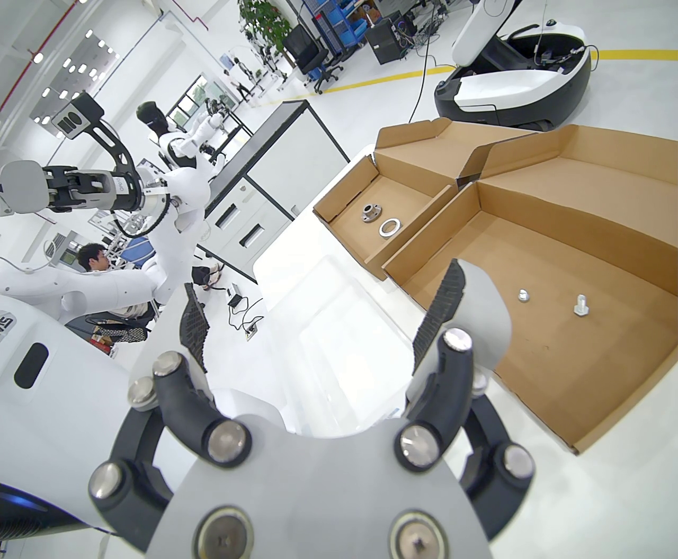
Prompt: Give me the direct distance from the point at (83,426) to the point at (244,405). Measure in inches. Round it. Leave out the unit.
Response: 10

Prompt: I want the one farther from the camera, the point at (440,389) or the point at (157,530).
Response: point at (440,389)

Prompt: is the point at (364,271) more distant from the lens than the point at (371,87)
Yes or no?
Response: no

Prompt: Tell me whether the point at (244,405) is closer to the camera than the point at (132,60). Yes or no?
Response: yes

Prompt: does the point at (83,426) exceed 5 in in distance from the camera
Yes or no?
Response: yes

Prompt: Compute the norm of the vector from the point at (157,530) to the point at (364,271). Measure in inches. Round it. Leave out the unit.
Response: 21

